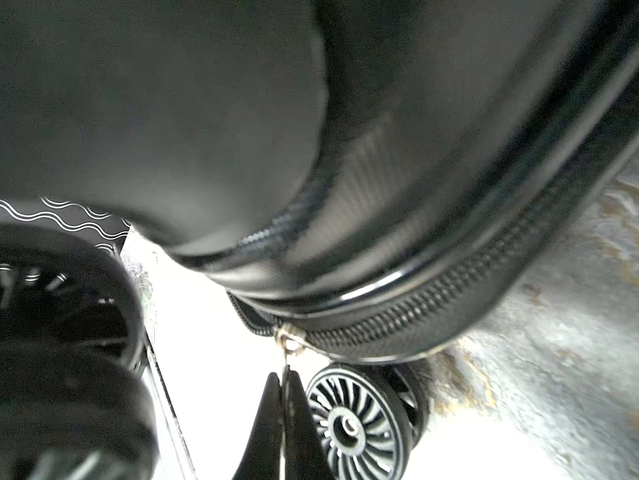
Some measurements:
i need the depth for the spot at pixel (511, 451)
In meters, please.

Estimated at 0.13 m.

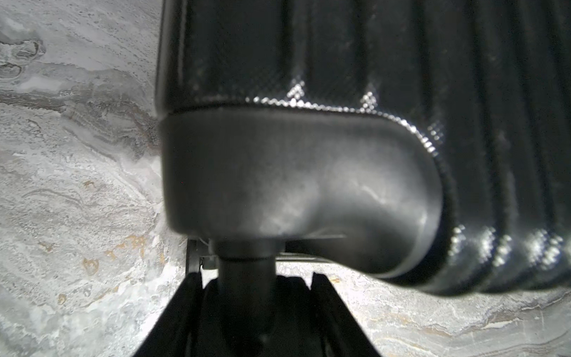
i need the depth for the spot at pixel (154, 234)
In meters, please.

Estimated at 0.24 m.

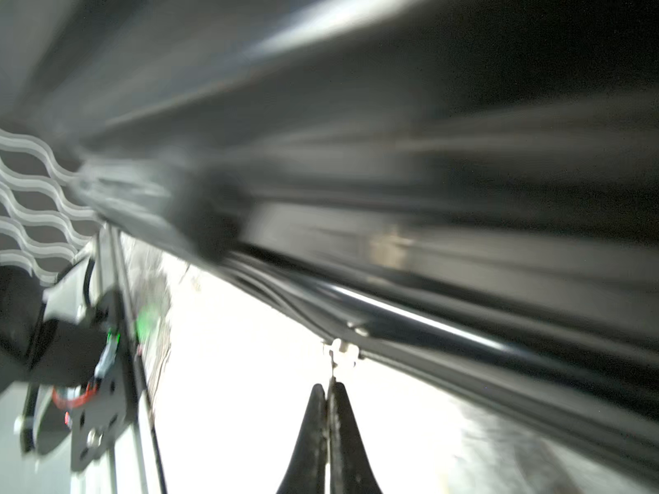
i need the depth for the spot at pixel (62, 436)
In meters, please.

Estimated at 0.29 m.

